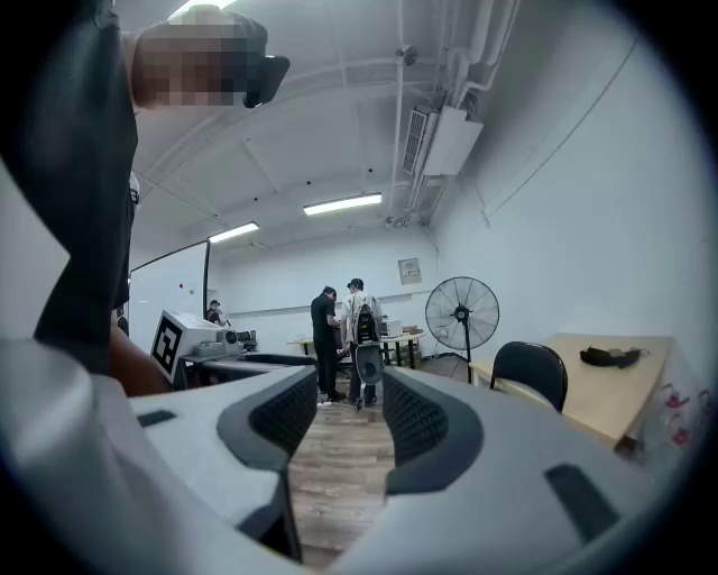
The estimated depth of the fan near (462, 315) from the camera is 62.9 in.
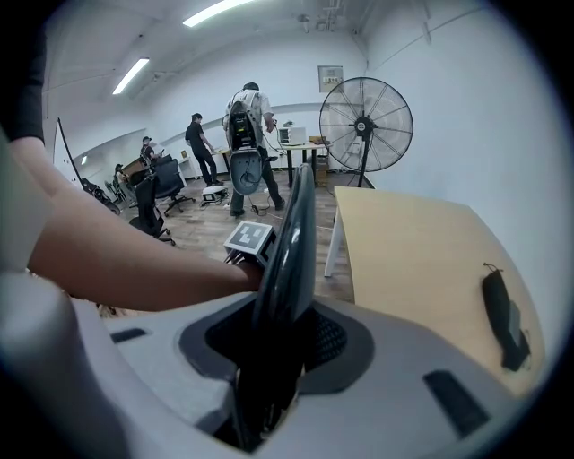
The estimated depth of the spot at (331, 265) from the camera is 39.2 in.
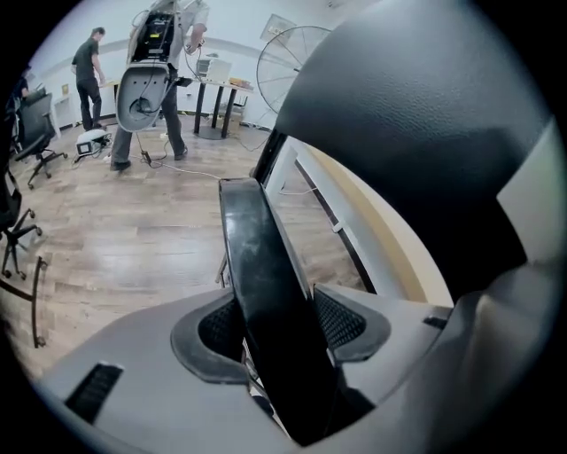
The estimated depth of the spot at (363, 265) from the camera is 46.9 in.
